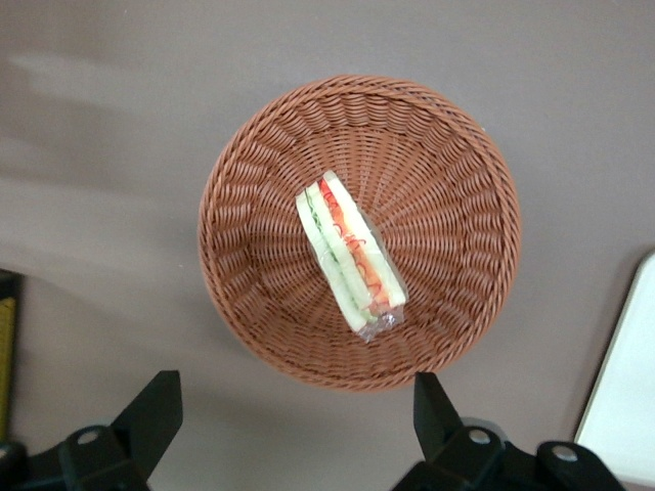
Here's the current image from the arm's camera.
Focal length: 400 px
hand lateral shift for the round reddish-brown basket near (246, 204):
left: 7.0 centimeters
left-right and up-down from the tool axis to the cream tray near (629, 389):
right: 34.5 centimeters / down: 14.4 centimeters
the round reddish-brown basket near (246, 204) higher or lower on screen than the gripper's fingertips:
higher
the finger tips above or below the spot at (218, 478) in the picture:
above
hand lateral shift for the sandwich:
right: 2.7 centimeters
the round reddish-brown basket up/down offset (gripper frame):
up: 5.9 centimeters
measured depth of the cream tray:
43.6 centimeters
